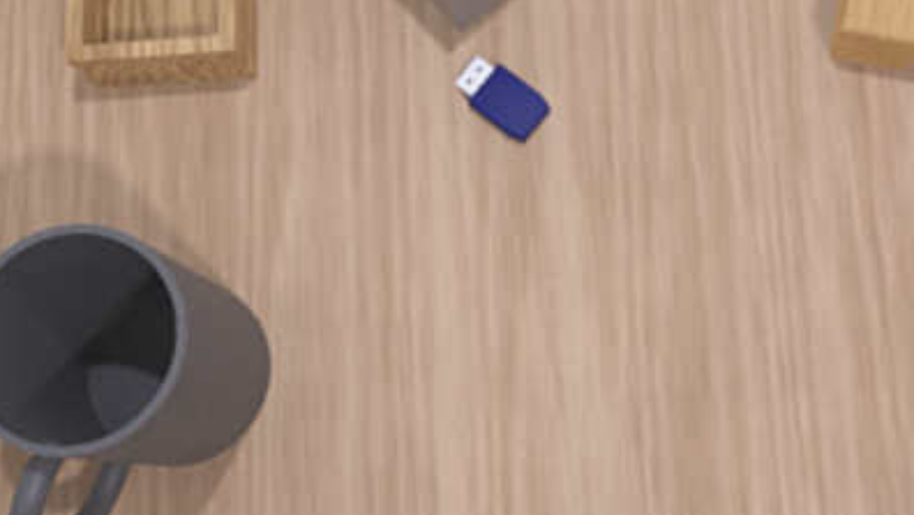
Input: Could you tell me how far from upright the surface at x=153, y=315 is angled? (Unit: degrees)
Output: about 90°
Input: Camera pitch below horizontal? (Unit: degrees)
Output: about 77°
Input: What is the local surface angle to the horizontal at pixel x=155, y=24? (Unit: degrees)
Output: about 0°
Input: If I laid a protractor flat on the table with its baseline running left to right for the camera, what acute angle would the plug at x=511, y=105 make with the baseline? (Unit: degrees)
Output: about 40°
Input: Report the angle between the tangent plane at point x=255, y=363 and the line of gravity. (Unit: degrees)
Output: about 0°
